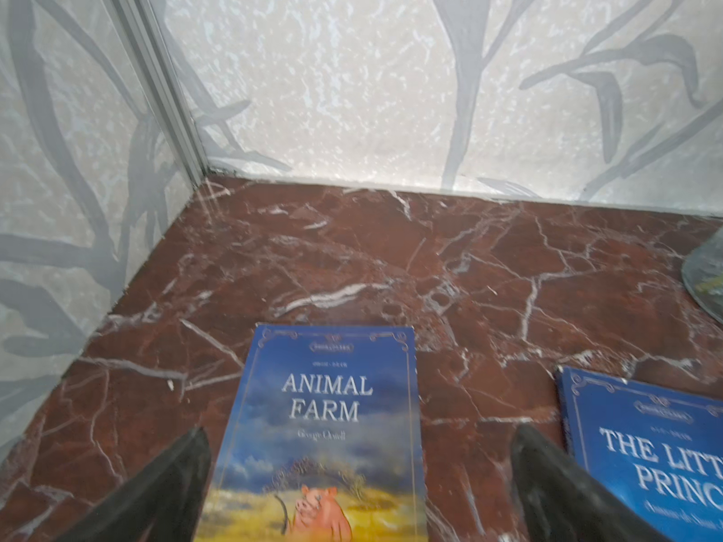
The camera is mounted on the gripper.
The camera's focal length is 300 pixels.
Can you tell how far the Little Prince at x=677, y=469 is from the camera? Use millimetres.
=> Roughly 224 millimetres.
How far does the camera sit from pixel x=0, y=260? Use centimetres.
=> Looks like 25.7 centimetres.
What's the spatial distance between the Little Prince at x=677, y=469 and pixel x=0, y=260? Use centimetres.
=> The distance is about 56.0 centimetres.
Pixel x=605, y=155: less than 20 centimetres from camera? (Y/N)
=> N
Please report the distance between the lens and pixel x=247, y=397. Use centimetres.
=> Pixel x=247, y=397 sits about 24.9 centimetres away.
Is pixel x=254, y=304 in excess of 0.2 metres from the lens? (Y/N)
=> Y
